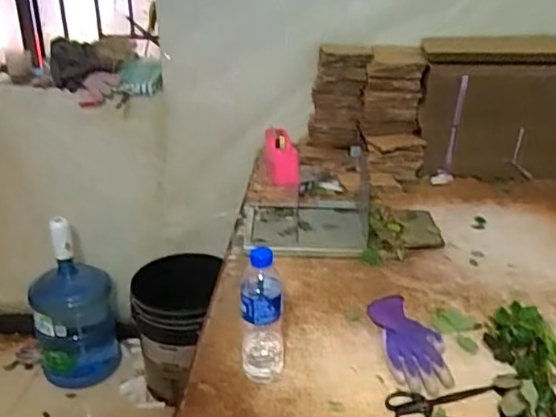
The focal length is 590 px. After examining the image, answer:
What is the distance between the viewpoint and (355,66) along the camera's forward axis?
1.409m

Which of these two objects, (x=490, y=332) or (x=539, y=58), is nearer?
(x=490, y=332)

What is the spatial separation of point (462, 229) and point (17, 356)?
1535mm

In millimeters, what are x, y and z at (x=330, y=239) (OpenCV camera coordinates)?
(109, 64, 1220)

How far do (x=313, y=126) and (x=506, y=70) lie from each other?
0.491 m

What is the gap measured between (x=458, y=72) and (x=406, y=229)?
1.323 feet

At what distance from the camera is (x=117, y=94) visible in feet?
5.312

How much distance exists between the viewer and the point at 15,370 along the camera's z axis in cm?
195.5

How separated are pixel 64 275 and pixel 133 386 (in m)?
0.415

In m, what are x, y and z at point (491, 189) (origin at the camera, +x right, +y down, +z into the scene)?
(0.530, -0.047, 1.456)

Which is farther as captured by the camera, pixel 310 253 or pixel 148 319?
pixel 148 319

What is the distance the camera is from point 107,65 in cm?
162.1

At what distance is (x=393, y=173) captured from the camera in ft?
4.758

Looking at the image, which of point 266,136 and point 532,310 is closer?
point 532,310

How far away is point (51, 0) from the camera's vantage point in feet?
5.792

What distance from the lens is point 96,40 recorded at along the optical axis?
5.393 feet

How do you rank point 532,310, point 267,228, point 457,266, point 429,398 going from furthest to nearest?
point 267,228 → point 457,266 → point 532,310 → point 429,398

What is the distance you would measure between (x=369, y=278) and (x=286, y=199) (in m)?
0.280

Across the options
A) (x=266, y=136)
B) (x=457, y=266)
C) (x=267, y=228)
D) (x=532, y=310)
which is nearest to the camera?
(x=532, y=310)

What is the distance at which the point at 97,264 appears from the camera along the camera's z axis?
6.417 ft

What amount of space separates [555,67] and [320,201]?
0.633 meters

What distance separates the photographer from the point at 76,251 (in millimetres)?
1934

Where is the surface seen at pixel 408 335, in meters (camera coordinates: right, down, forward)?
(0.206, 0.201, 0.933)
